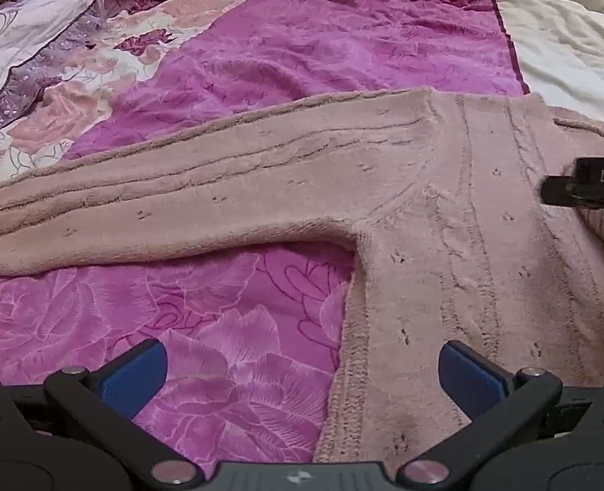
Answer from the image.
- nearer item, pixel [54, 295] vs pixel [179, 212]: Pixel [54, 295].
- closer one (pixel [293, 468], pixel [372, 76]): Pixel [293, 468].
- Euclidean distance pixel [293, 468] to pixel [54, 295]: 21.9 cm.
